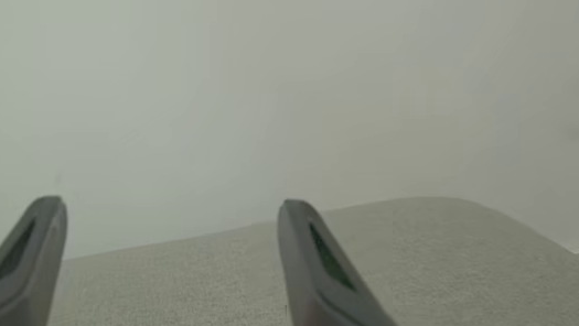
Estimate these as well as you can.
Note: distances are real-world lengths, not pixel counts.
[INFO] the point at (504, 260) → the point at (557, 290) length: 4 centimeters.
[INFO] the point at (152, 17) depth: 55 centimeters.
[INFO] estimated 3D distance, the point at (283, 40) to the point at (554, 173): 42 centimeters.
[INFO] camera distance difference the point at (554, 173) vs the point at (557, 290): 42 centimeters.
